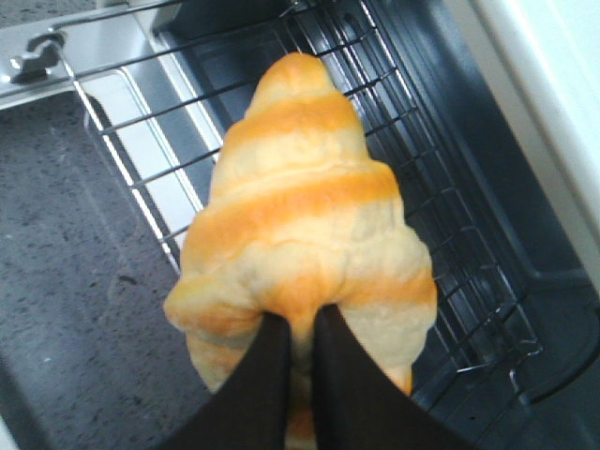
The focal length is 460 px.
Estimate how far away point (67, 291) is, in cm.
22.4
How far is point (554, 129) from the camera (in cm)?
11.6
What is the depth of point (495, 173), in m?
0.331
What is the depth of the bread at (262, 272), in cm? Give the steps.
Physical size ~ 7.0 cm
Edges: (174, 324), (399, 194)
Size in pixels = sqrt((399 - 174)**2 + (324 - 194)**2) = 260 px
Distance = focal length * physical size / size in pixels = 460 * 7.0 / 260 = 12.4 cm
